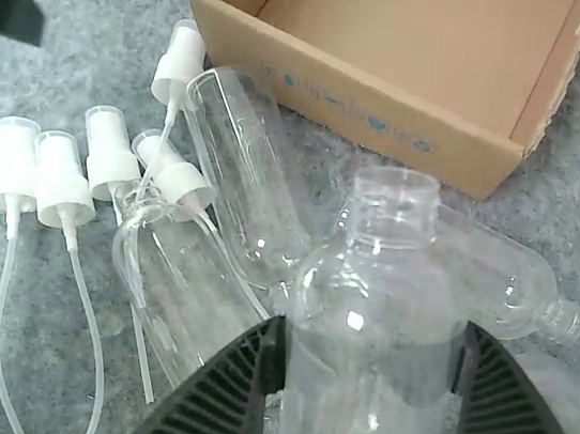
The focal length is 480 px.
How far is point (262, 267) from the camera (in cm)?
22.8
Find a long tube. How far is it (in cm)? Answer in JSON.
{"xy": [15, 424], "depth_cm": 20.9}
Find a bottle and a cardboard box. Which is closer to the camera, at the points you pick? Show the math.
Bottle: at (188, 299), depth: about 22.4 cm
Cardboard box: at (447, 86), depth: about 25.4 cm
Compare the depths: 22.4 < 25.4
Closer: bottle
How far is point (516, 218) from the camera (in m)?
0.24
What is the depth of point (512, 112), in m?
0.25
